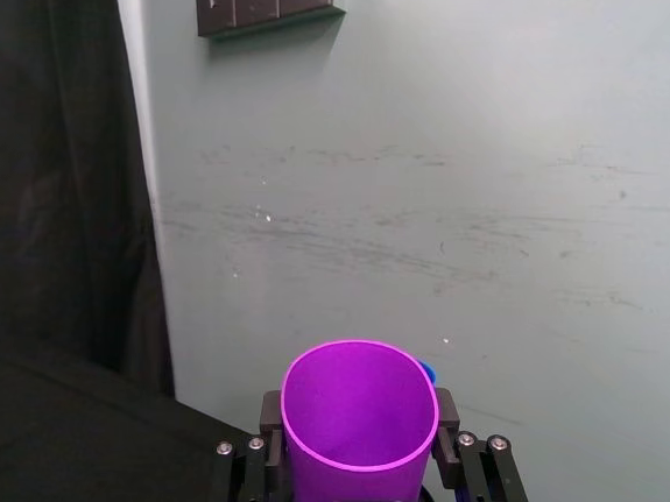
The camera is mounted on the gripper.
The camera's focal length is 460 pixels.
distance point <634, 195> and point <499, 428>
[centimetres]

About 33.6 centimetres apart.

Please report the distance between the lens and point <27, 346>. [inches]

I'd say 27.0 inches.

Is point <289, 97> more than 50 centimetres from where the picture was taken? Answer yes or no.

Yes

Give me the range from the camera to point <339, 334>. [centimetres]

74.0 centimetres, roughly.

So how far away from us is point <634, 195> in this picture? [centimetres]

Depth: 48.4 centimetres.

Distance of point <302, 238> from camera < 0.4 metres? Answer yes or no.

No

